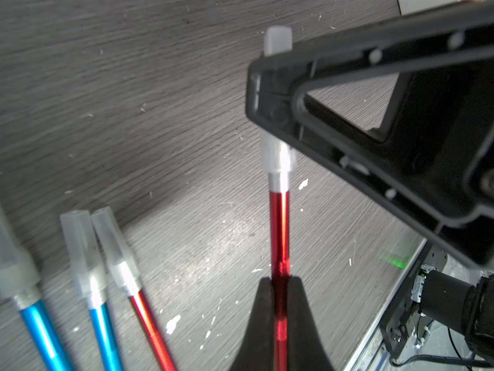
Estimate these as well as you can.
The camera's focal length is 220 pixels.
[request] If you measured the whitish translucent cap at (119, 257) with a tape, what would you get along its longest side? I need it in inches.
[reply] close to 1.9 in
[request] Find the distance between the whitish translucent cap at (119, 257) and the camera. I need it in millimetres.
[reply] Depth: 117 mm.
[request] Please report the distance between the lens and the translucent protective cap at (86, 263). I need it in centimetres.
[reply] Depth: 10.7 cm.
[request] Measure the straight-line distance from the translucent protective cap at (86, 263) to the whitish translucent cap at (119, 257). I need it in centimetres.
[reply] Approximately 1.3 cm.
